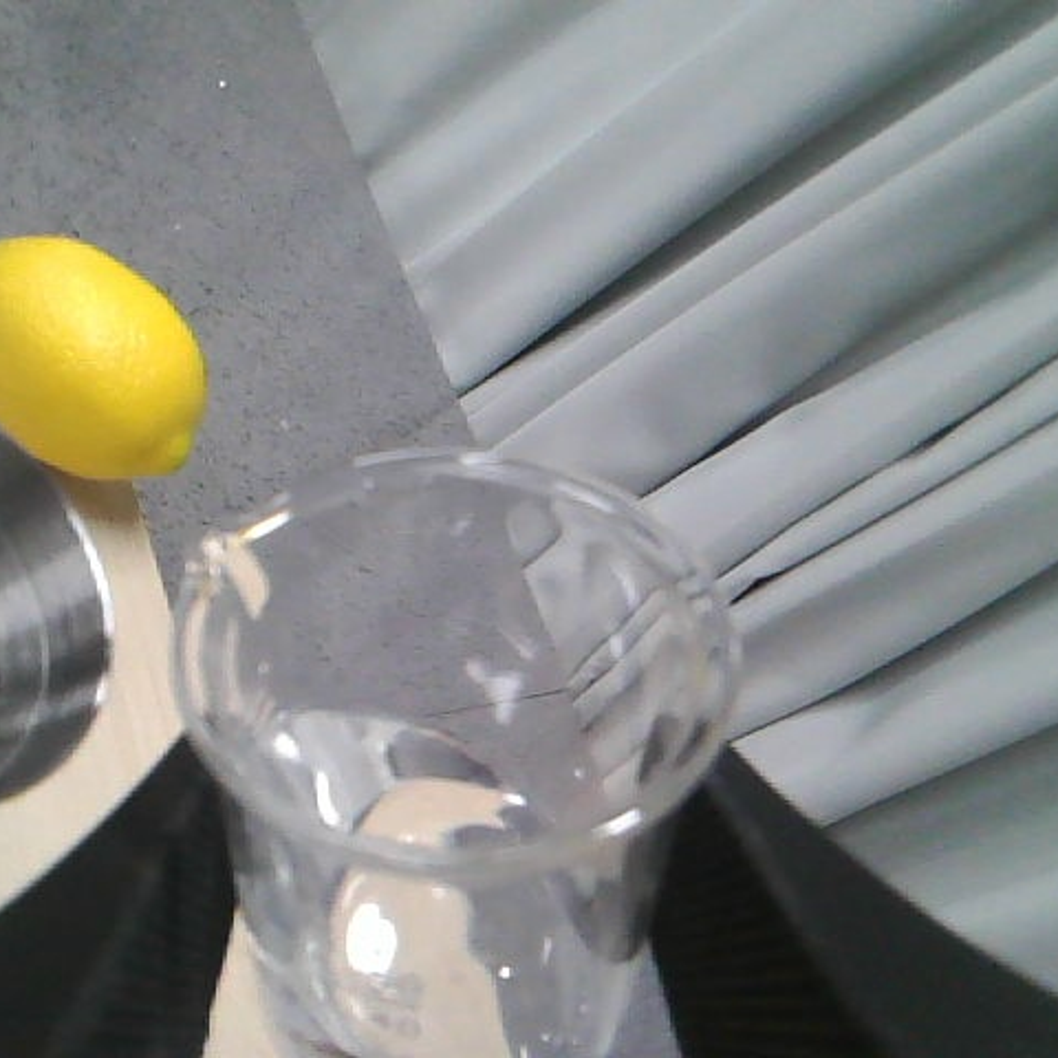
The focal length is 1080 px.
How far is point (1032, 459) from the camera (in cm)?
51.5
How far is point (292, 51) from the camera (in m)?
0.76
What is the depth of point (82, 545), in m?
0.12
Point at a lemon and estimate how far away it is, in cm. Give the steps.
Position in the image: (80, 358)
Edges: (78, 241), (78, 474)
Span in pixels = 474 - 241 = 233 px
Physical span ≈ 7.4 cm
Depth = focal length · physical span / span in pixels = 1080 · 7.4 / 233 = 34.3 cm
